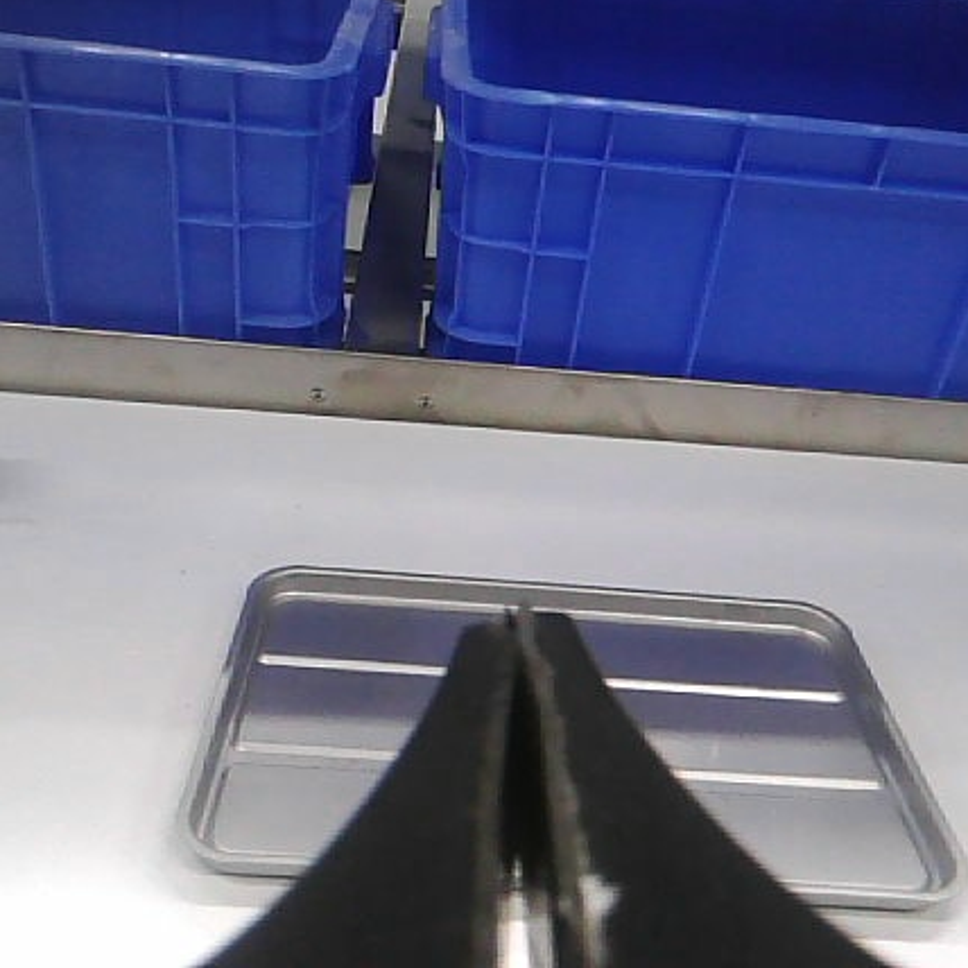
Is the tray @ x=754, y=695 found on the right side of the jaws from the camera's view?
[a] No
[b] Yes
b
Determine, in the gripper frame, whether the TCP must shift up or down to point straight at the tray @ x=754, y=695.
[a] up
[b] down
b
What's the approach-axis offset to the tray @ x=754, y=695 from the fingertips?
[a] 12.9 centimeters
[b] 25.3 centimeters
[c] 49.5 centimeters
b
